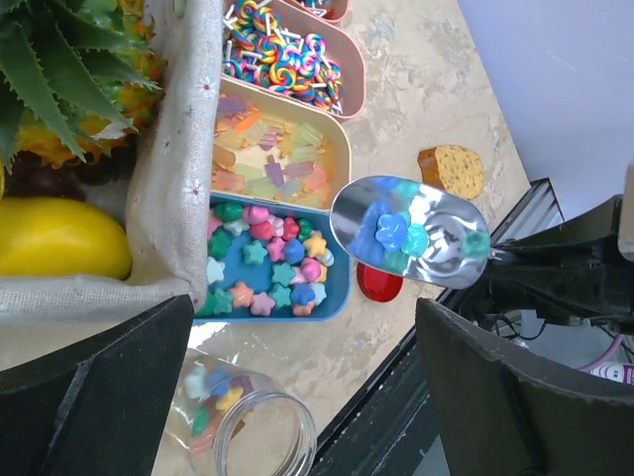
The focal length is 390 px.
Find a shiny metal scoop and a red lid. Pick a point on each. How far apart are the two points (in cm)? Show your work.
Shiny metal scoop: at (450, 260), depth ≈ 25.1 cm
Red lid: at (381, 287), depth ≈ 45.8 cm
Difference in the image plane ≈ 4.4 cm
Depth difference = 45.8 - 25.1 = 20.7 cm
Straight-line distance = √(difference in the image plane² + depth difference²) = √(4.4² + 20.7²) = 21.2 cm
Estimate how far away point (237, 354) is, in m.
0.35
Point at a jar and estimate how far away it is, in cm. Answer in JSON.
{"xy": [243, 411], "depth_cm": 21.9}
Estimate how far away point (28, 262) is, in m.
0.22
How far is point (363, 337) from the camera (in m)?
0.44
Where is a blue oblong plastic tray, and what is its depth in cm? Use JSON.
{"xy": [256, 277], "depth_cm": 36.0}
